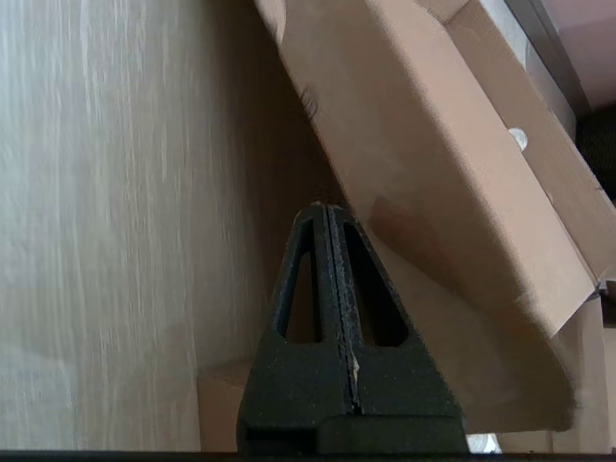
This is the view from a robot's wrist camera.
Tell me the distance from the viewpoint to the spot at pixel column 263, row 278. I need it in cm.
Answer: 25.0 centimetres
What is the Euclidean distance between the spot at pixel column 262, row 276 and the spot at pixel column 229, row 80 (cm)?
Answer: 12.0 centimetres
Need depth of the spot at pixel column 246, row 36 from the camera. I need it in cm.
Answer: 26.8 centimetres
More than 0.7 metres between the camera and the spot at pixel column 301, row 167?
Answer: Nope
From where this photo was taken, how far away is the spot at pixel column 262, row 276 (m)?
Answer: 0.249 metres
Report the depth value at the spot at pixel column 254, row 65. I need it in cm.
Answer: 26.9 centimetres
